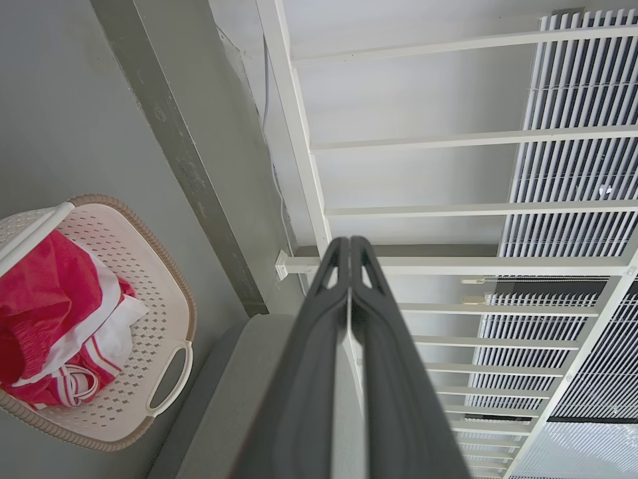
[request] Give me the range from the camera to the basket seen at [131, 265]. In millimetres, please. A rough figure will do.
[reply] Approx. 489 mm
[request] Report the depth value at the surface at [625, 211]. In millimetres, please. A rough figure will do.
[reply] Approx. 741 mm
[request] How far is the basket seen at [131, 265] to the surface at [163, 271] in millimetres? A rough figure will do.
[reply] Approx. 47 mm
